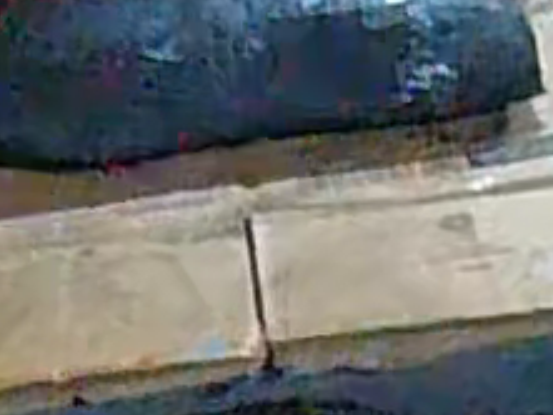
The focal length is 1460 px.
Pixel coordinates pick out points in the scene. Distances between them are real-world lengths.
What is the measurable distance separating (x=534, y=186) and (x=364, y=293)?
0.414ft

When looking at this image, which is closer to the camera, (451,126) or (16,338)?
(16,338)

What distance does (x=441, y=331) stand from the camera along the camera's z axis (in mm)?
732

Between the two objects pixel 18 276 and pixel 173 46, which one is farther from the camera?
pixel 173 46

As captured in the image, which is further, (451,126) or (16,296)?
(451,126)

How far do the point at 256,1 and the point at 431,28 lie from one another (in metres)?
0.11

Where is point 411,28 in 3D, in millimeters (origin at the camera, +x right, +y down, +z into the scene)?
(80, -106, 865)

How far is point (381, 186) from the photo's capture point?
0.82 metres

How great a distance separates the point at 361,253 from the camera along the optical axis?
0.78m

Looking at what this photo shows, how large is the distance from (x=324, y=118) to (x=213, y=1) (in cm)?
10.0

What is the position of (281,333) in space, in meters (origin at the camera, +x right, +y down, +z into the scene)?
(0.003, 0.063, 0.738)

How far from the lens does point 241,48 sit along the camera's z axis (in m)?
0.88

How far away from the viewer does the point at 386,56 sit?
0.86 meters

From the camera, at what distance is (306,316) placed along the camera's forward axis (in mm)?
745

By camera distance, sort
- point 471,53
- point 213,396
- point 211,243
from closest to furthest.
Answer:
point 213,396
point 211,243
point 471,53

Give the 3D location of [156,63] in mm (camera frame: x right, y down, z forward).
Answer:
(-72, -87, 883)

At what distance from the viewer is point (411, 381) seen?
71.7cm

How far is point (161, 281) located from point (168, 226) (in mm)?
43

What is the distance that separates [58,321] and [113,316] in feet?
0.09

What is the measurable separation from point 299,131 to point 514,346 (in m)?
0.22

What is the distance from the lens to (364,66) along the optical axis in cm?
86.5

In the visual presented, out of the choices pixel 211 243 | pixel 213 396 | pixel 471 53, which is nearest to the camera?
pixel 213 396

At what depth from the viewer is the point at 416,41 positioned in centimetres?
86.5
